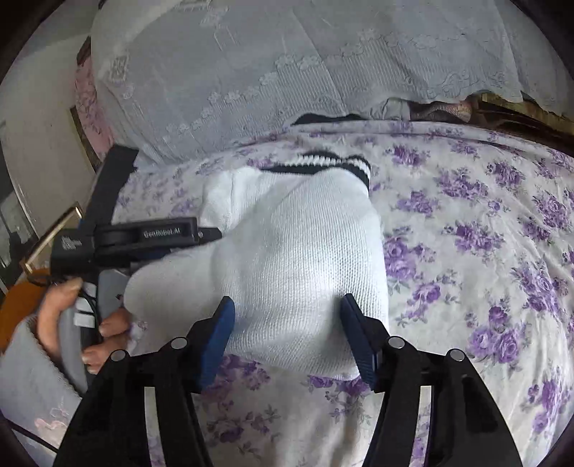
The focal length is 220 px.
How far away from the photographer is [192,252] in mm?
159

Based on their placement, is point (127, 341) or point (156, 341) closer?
point (127, 341)

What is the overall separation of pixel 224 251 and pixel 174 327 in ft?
0.22

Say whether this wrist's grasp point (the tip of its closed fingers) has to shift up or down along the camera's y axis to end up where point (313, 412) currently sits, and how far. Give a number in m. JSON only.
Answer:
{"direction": "down", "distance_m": 0.052}

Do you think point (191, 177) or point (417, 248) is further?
point (191, 177)

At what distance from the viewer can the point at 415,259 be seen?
0.515 ft

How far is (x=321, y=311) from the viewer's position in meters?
0.11

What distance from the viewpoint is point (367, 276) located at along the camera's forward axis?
0.12 metres

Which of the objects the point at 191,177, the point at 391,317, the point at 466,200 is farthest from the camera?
the point at 191,177

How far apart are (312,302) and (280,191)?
0.12 metres

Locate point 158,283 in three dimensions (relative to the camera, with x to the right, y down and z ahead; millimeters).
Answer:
(-90, 27, 132)

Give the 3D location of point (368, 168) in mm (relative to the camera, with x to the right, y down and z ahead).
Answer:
(101, -95, 253)

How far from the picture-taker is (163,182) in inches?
21.75

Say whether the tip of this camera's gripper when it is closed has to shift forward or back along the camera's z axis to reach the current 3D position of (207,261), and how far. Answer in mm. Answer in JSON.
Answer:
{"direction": "forward", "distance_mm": 23}

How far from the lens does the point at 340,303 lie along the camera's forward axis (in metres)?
0.11

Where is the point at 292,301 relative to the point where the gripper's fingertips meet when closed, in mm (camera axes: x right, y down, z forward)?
(1, -6, -14)

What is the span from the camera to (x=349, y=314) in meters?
0.10

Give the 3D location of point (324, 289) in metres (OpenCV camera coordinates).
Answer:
(0.019, 0.024, 0.118)

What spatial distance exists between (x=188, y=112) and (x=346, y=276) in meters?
0.71

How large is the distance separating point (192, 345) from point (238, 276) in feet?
0.22

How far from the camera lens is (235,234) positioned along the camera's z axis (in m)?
0.18

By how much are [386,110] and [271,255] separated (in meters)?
0.46

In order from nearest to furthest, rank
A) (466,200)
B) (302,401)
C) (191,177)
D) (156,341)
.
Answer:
1. (302,401)
2. (156,341)
3. (466,200)
4. (191,177)

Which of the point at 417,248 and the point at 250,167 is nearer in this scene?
the point at 417,248

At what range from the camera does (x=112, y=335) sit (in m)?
0.12

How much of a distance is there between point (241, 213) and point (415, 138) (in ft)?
0.94

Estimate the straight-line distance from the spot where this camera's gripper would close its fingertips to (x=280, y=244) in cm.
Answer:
3.9
